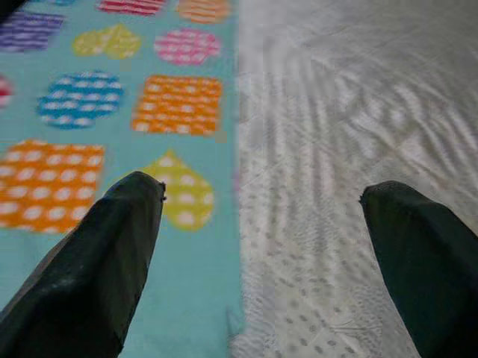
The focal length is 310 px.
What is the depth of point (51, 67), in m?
0.534
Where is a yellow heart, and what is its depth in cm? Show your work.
Pixel: (116, 41)
Opposite edges: (74, 41), (140, 41)
Apparent size = 140 - 74 = 66 px
Actual size ≈ 12.4 cm
Depth = focal length · actual size / apparent size = 310 · 12.4 / 66 = 58.2 cm
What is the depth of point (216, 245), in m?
0.367
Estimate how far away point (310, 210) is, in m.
0.411
